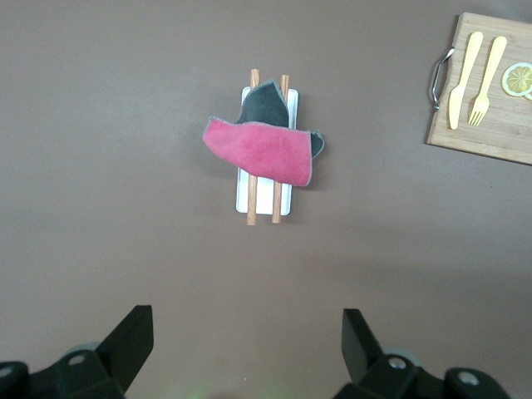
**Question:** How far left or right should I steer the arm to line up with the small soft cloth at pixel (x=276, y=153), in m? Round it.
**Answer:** 0.02 m right.

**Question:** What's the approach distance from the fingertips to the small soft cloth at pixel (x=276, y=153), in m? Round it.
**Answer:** 0.35 m.

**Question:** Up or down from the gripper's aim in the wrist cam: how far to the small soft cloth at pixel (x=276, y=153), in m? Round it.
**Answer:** 0.11 m up.

